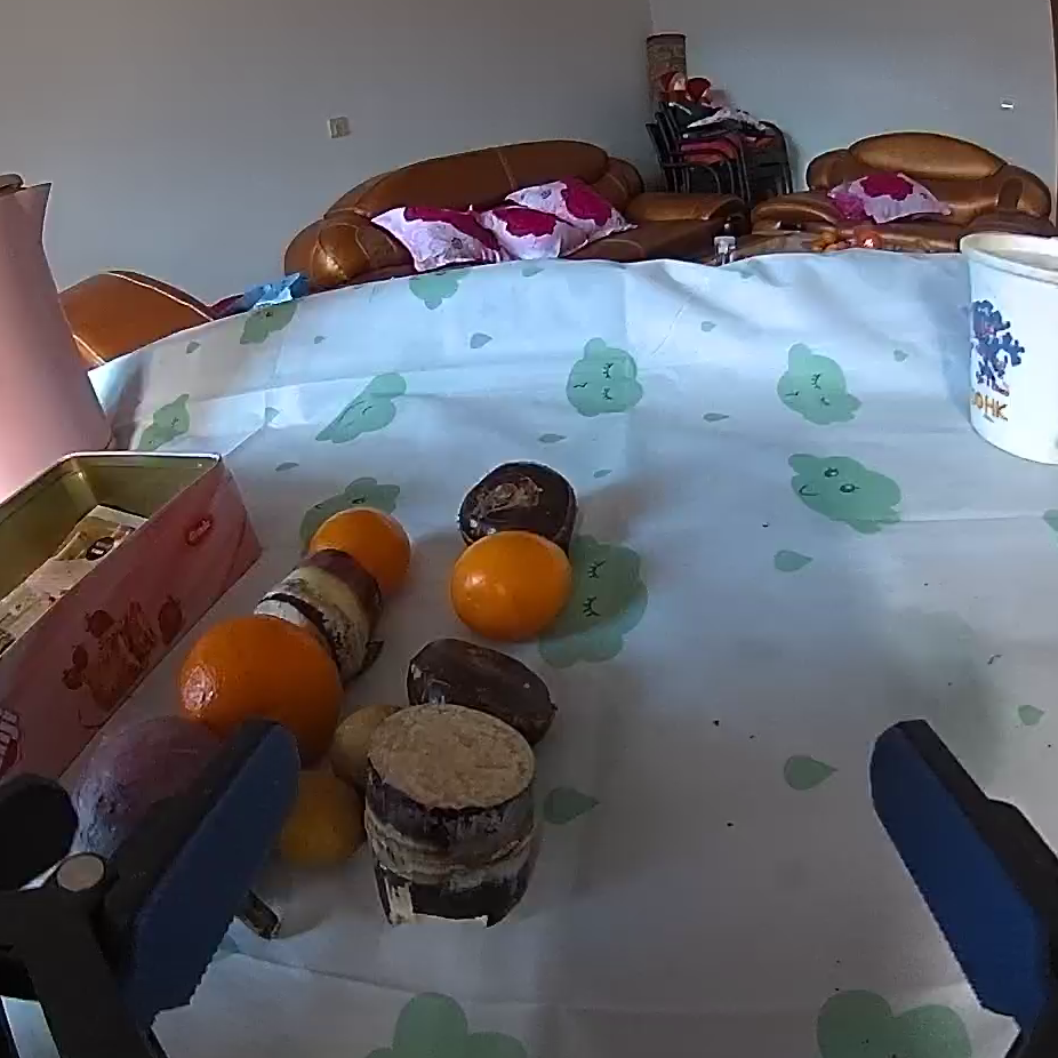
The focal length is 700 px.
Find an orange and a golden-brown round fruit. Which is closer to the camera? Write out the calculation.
Orange: at (513, 579), depth ~ 21.8 cm
Golden-brown round fruit: at (322, 826), depth ~ 15.1 cm
Compare the depths: 15.1 < 21.8
Closer: golden-brown round fruit
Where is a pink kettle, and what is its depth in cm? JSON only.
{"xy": [5, 399], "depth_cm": 33.3}
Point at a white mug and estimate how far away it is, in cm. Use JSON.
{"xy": [1052, 373], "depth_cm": 25.8}
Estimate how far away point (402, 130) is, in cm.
278.3
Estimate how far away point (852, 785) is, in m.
0.161
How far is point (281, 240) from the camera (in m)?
2.514
